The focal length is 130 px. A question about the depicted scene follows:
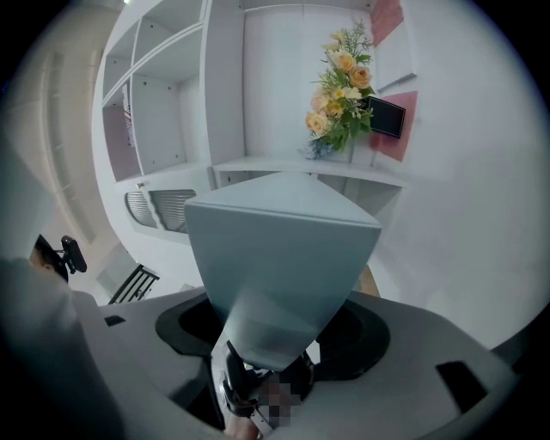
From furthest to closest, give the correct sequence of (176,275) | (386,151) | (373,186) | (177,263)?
1. (176,275)
2. (177,263)
3. (373,186)
4. (386,151)

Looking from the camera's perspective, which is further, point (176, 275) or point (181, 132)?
point (176, 275)

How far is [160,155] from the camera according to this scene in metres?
0.402

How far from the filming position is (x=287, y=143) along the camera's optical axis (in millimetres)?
460

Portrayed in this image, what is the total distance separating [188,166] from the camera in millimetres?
363

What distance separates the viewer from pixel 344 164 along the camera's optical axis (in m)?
0.367

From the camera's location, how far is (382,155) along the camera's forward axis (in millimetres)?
340

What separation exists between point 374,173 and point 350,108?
0.576 ft

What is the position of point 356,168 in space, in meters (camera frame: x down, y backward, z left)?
(-0.151, -0.327, -0.238)

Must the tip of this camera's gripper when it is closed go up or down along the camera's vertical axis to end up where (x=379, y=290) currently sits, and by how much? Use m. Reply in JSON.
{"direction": "down", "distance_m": 0.173}

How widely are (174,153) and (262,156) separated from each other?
423 mm

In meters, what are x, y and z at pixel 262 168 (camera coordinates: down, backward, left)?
(-0.121, -0.297, 0.029)

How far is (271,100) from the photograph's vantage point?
38.1cm

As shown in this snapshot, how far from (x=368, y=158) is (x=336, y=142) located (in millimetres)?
184

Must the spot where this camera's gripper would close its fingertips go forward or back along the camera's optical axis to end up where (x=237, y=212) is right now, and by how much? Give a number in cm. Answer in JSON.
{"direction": "back", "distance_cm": 7.2}

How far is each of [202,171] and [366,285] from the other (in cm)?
77.6

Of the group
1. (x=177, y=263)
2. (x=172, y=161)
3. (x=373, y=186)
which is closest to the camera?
(x=373, y=186)

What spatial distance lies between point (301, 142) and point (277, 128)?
107 millimetres

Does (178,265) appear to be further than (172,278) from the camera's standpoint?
No

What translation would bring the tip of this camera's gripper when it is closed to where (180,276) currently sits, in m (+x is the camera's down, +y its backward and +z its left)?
(0.690, -1.295, 1.230)

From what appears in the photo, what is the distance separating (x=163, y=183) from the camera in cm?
34.3

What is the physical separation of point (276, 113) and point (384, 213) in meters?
0.514

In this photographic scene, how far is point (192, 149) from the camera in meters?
0.516

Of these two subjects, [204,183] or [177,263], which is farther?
[177,263]

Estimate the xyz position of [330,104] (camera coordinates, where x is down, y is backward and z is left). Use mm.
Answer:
(-220, -187, -106)

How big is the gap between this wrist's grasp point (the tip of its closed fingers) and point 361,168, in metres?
0.411

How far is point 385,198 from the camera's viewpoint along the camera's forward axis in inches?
13.05
